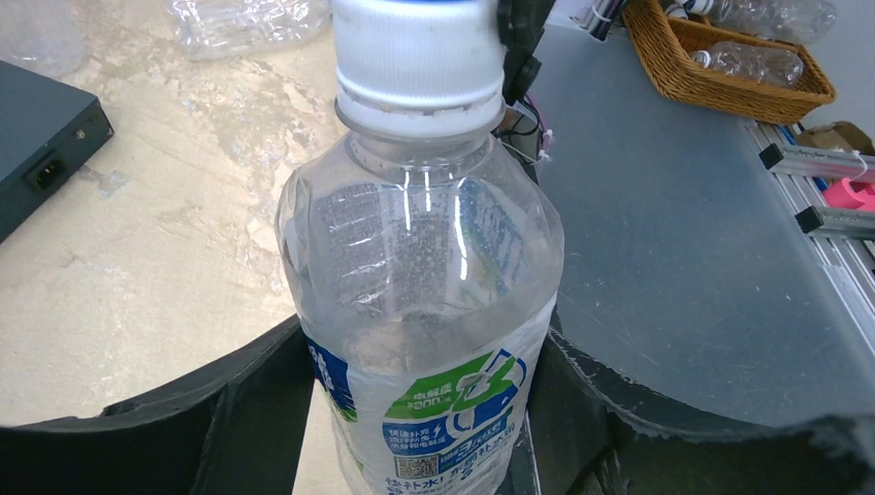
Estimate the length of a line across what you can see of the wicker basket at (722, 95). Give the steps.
Real size ≈ 30.9 cm
Edge pixels: (632, 39), (828, 102)
Size in the image = sqrt((828 - 632)^2 + (102 - 39)^2) = 206 px
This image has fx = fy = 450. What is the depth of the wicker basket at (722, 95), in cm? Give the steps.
Depth = focal length * real size / size in the image = 450 * 30.9 / 206 = 67.5 cm
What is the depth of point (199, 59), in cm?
47.4
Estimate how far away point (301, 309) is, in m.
0.098
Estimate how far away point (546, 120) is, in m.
0.571
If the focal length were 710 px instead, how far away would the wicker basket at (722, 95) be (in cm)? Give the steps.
Depth = focal length * real size / size in the image = 710 * 30.9 / 206 = 106.5 cm
